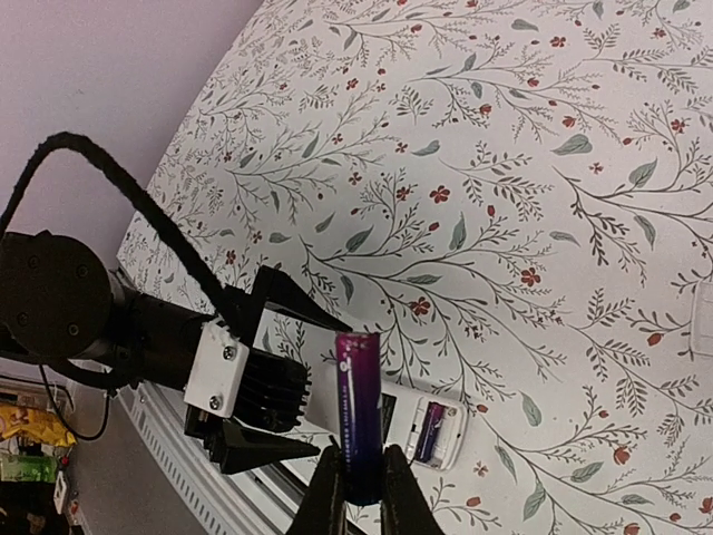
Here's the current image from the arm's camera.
the surface at (206, 28) or the surface at (349, 336) farther away = surface at (206, 28)
foreground pick, the surface at (618, 394) vs the surface at (429, 383) = surface at (618, 394)
distance from the surface at (349, 336) to the surface at (206, 28) (millimetres) = 822
depth to the surface at (582, 195) (millimetres) = 249
the surface at (416, 302) to the surface at (400, 421) depth separation (millimetres) = 40
